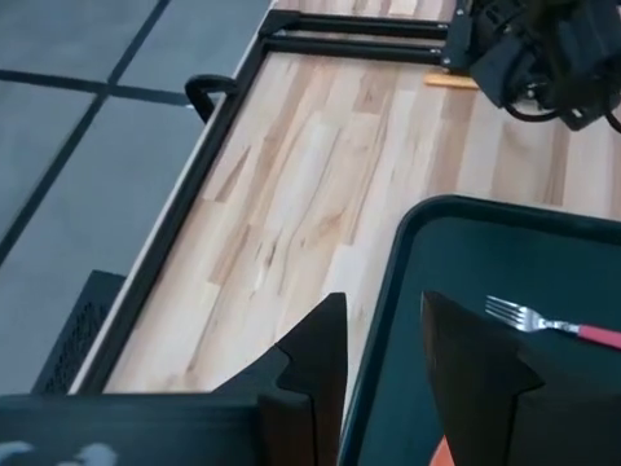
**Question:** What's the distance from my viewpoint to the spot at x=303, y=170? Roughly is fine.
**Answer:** The camera is 61 cm from the spot at x=303, y=170.

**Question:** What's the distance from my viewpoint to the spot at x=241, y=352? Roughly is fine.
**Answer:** The camera is 51 cm from the spot at x=241, y=352.

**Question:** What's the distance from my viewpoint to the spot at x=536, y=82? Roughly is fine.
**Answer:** The camera is 42 cm from the spot at x=536, y=82.

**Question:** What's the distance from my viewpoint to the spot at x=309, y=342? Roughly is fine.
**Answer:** The camera is 8 cm from the spot at x=309, y=342.

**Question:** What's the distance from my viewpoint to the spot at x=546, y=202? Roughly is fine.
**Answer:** The camera is 50 cm from the spot at x=546, y=202.

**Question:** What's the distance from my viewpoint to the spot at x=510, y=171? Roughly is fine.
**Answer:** The camera is 53 cm from the spot at x=510, y=171.

